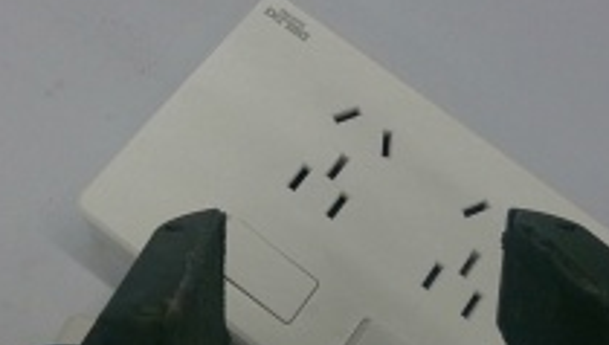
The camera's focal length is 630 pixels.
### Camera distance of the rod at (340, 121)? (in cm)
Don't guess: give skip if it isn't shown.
skip

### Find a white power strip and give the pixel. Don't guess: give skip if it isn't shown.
(390, 233)

